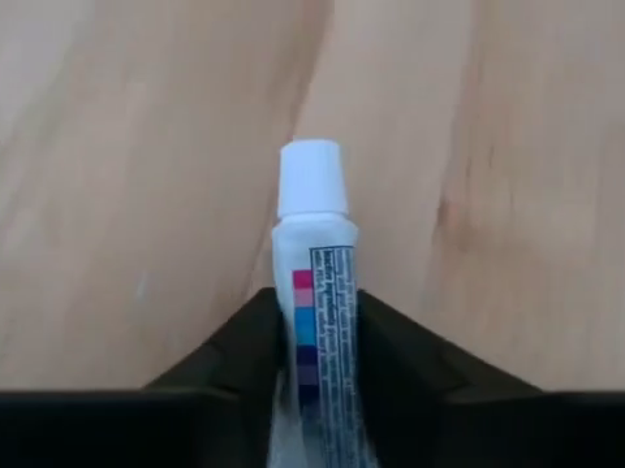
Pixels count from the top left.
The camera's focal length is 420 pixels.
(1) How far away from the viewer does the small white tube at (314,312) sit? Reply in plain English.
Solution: The camera sees the small white tube at (314,312) at a depth of 85 millimetres.
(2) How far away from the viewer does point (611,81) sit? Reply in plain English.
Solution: The camera sees point (611,81) at a depth of 140 millimetres.
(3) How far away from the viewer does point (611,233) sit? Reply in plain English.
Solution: The camera sees point (611,233) at a depth of 127 millimetres.
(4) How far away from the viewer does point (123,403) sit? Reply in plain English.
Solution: The camera sees point (123,403) at a depth of 33 millimetres.
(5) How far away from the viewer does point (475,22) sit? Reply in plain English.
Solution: The camera sees point (475,22) at a depth of 137 millimetres.
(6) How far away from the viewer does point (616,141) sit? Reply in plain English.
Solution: The camera sees point (616,141) at a depth of 135 millimetres.
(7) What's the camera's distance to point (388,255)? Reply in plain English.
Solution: From where the picture was taken, point (388,255) is about 116 millimetres away.
